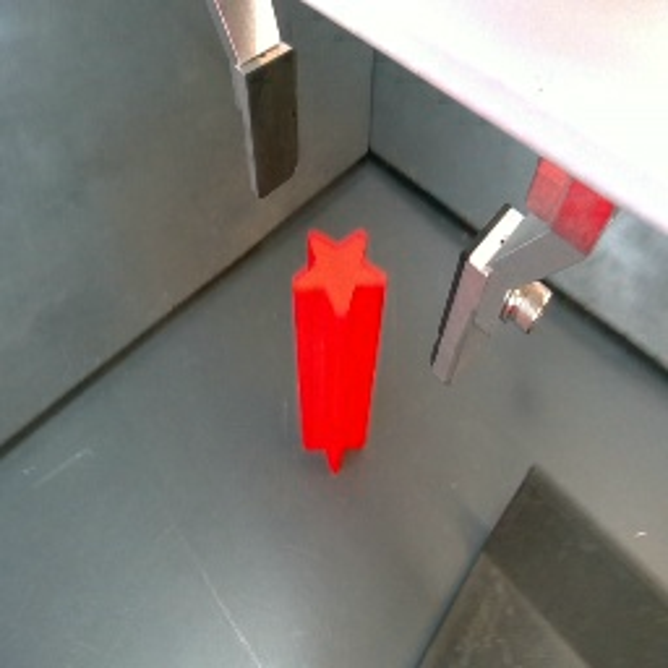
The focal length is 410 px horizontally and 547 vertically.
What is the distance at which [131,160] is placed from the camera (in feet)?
0.82

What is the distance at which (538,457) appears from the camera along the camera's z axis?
22.7 centimetres

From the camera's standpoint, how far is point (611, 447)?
0.23 m

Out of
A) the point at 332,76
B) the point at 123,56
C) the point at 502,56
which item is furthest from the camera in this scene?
the point at 332,76

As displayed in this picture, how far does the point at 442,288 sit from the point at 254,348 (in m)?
0.13

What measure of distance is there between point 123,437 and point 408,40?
21.8 centimetres

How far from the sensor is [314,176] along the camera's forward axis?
0.32 meters

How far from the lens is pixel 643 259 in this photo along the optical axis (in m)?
0.25

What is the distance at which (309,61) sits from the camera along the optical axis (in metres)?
0.30

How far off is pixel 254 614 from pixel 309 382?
0.09 meters

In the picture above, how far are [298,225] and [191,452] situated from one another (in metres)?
0.15

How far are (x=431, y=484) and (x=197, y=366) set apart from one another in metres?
0.15

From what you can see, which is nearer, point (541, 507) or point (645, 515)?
point (541, 507)

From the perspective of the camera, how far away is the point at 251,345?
26.2 cm

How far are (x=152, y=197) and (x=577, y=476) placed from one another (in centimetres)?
27.9

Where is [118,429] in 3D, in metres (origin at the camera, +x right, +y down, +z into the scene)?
(-0.119, 0.040, 0.234)

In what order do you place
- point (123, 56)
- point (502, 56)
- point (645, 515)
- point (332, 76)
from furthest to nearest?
point (332, 76)
point (123, 56)
point (645, 515)
point (502, 56)

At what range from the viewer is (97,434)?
0.761 ft

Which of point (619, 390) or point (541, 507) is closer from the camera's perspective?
point (541, 507)

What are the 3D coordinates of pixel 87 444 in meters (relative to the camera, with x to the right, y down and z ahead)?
(-0.135, 0.046, 0.229)

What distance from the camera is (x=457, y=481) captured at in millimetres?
221

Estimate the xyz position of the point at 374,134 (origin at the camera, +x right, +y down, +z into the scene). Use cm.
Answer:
(4.1, -12.9, 34.5)
